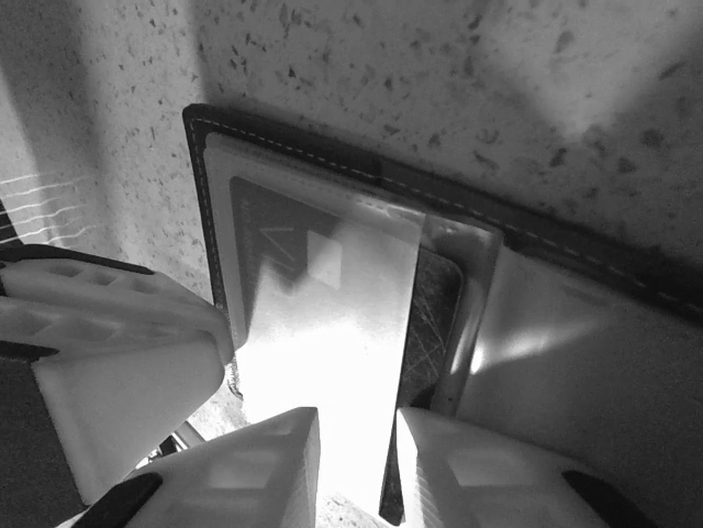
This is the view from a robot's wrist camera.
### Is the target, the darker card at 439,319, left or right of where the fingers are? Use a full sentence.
Relative to the gripper, the darker card at 439,319 is on the right.

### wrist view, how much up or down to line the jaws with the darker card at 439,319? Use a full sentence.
The TCP, moving up or down in the tool frame to center on the darker card at 439,319, needs to go 32 mm up.

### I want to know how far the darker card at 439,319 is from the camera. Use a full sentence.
The camera sees the darker card at 439,319 at a depth of 74 mm.

